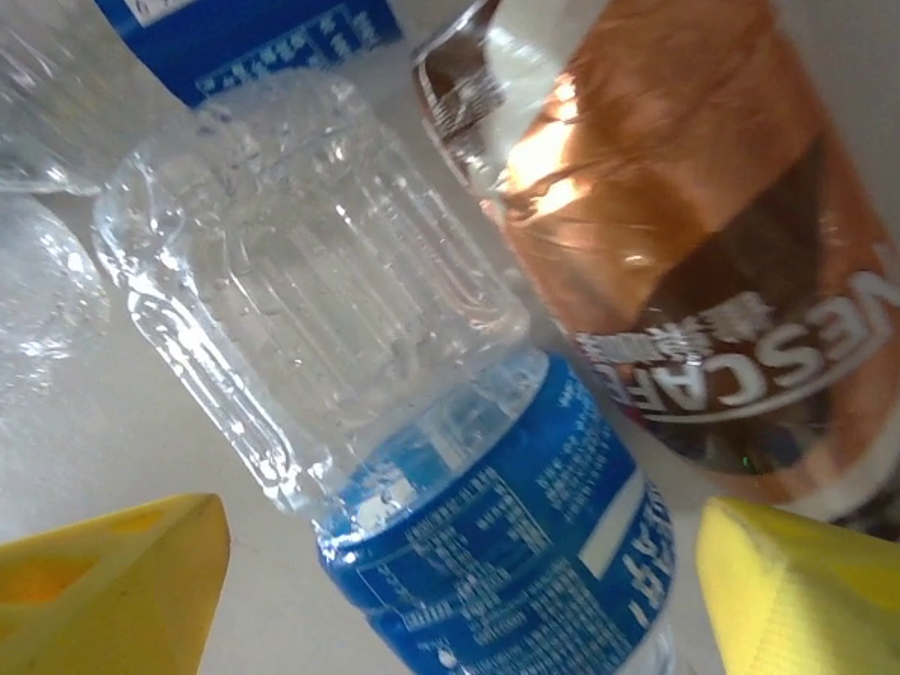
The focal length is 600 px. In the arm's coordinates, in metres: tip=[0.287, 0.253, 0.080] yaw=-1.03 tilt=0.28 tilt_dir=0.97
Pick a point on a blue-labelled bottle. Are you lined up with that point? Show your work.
Blue-labelled bottle: at (324, 304)
Spot straight below the gripper: (464, 514)
Offset right in the image ≈ -0.025 m
Offset up in the image ≈ 0.032 m
Image right, in the arm's axes = (cos(yaw), sin(yaw)) = (cos(-1.03), sin(-1.03)) = (0.515, -0.857)
Image up, in the arm's axes = (-sin(yaw), cos(yaw)) = (0.857, 0.515)
Move = offset right × image right + offset up × image up = -0.025 × (0.515, -0.857) + 0.032 × (0.857, 0.515) = (0.015, 0.038) m
New position = tip + move = (0.287, 0.253) + (0.015, 0.038) = (0.302, 0.291) m
Distance to move = √(0.015² + 0.038²) = 0.041 m
Lined up (within 0.02 m)? 0.041 ≥ 0.02, so no
